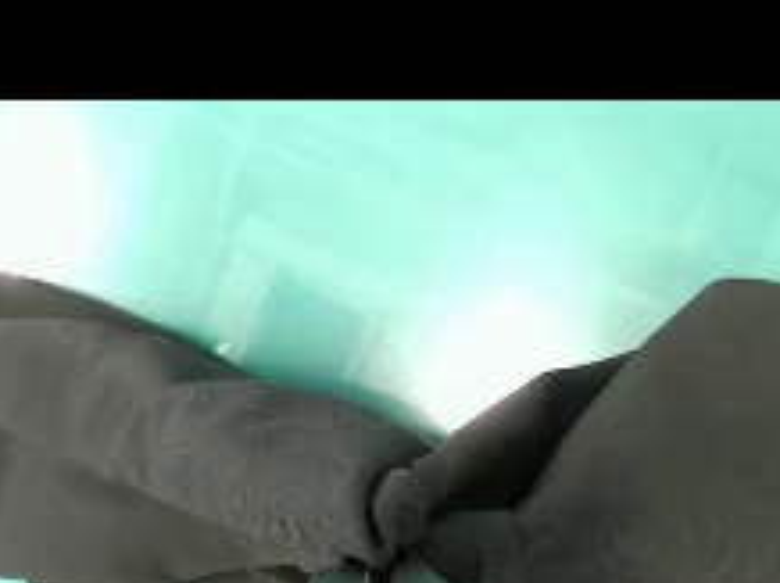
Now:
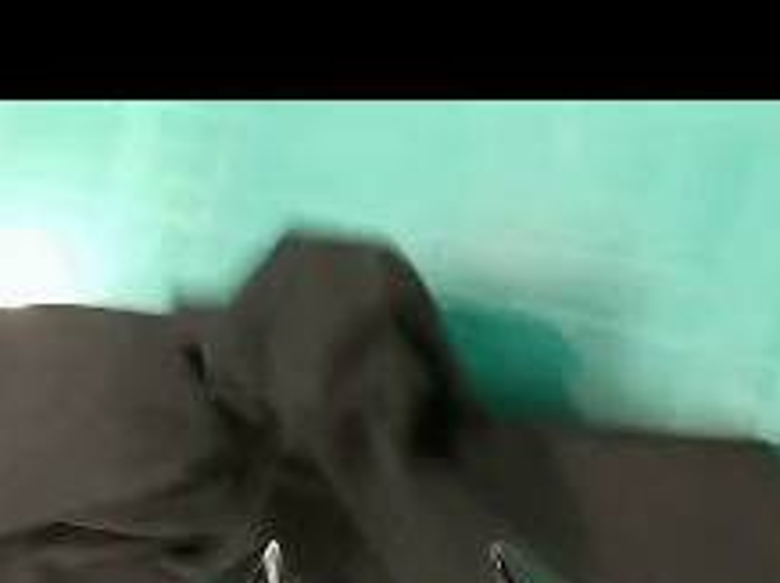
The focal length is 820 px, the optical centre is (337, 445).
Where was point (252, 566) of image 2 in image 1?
on the gripper
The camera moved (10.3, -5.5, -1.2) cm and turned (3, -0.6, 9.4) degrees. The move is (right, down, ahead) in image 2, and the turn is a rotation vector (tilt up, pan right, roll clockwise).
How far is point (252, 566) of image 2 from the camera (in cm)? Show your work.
In image 1: it moves with the camera, so can't triangulate
Depth by eye ~ 15.3 cm
